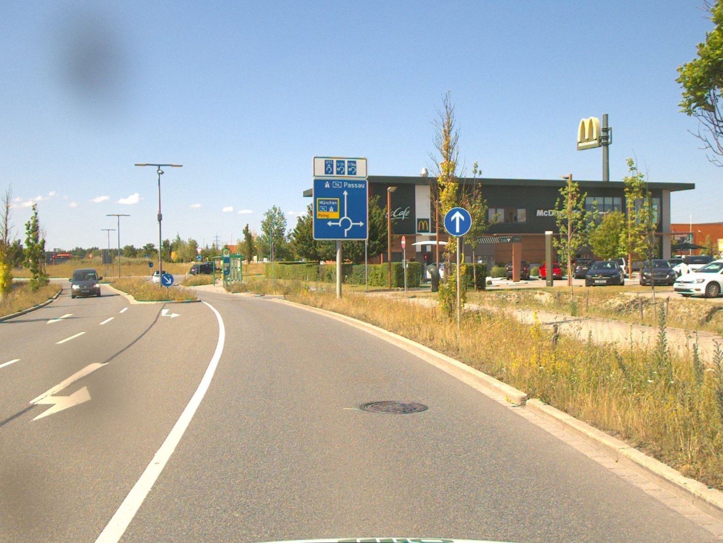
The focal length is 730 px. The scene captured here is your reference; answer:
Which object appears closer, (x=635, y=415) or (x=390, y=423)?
(x=635, y=415)

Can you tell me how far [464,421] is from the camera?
737 cm

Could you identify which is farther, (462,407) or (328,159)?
(328,159)

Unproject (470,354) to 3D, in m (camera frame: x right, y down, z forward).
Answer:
(1.74, 1.26, 11.64)

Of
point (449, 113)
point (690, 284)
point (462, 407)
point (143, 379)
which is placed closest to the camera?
point (462, 407)

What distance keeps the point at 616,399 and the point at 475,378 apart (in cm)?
370

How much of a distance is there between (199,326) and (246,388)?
1098 cm

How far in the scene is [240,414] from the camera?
7698 mm

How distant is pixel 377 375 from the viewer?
1063 cm

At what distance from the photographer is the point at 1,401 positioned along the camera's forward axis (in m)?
8.78

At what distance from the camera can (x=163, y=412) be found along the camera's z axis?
788cm

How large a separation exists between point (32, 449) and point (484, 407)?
460 centimetres

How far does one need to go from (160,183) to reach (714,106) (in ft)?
121

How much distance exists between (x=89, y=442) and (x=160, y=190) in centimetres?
3539

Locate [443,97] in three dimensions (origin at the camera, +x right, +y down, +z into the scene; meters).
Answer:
(1.92, -3.86, 17.00)

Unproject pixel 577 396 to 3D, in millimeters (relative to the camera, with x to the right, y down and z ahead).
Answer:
(2253, 1233, 7618)

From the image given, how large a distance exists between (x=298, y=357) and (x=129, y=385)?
145 inches

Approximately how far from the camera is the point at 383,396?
8.94 metres

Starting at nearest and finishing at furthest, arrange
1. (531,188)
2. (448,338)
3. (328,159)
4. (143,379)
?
(143,379) → (448,338) → (328,159) → (531,188)

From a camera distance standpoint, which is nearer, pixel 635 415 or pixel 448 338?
pixel 635 415

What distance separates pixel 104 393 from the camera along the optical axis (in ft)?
30.1

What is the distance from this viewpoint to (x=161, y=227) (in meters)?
40.3

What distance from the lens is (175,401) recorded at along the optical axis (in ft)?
27.9
